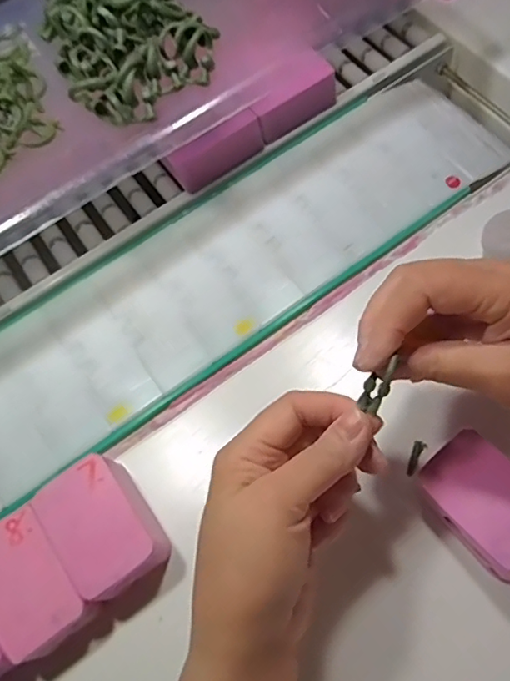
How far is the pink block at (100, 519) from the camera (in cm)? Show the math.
Endpoints: (64, 471), (133, 581)
Actual span ≈ 7.4 cm
Apparent span = √((133 - 64)² + (581 - 471)²) = 130 px
Focal length ≈ 550 px
Depth = focal length × actual span / apparent span = 550 × 7.4 / 130 = 31.3 cm
